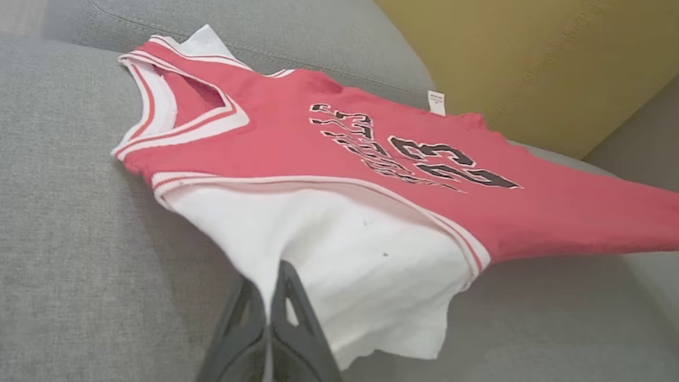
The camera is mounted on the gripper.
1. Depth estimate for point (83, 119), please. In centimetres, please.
about 22.6cm
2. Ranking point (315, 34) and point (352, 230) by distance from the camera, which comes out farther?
point (315, 34)
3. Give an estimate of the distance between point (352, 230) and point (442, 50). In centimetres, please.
about 70.0cm
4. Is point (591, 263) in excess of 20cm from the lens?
yes
